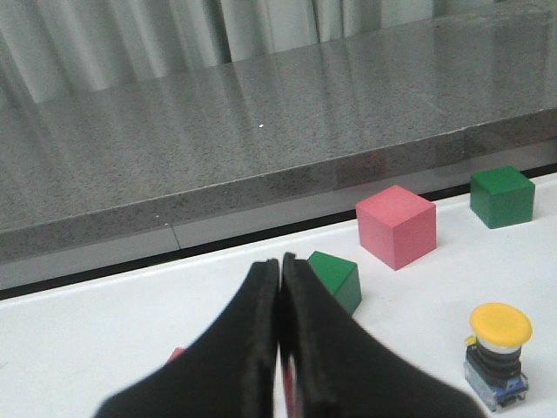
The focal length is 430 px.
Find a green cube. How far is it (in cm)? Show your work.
Pixel: (501, 193)
Opposite edges: (497, 168), (508, 225)
Span in the image = √((508 - 497)² + (225 - 168)²) = 58 px
Real span ≈ 6.6 cm
Distance from the camera = focal length · real span / span in the image = 430 · 6.6 / 58 = 48.9 cm
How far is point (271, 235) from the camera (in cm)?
55.2
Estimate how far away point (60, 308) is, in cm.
50.2
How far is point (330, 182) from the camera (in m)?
0.51
